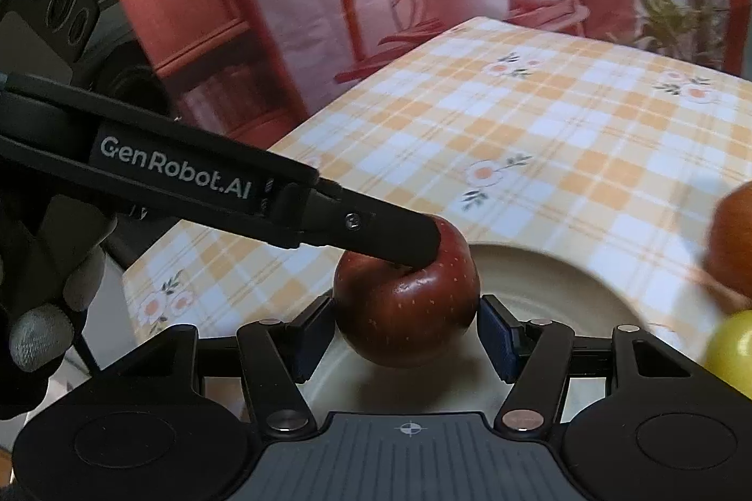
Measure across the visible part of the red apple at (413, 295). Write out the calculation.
True size ≈ 5.2 cm
Edge pixels: (337, 325), (476, 272)
Size in the image = √((476 − 337)² + (325 − 272)²) = 149 px
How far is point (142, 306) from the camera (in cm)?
29.3
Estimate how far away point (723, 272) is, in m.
0.156
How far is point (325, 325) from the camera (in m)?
0.124
